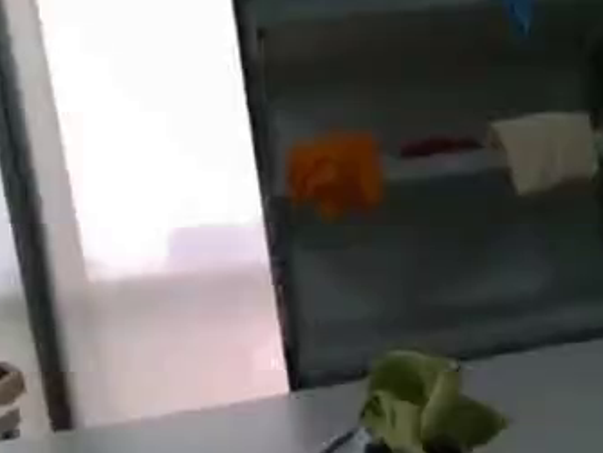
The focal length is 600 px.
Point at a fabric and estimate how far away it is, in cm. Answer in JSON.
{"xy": [546, 141], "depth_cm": 122.1}
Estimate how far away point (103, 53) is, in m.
1.642
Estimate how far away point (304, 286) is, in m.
1.545
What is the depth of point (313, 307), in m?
1.553
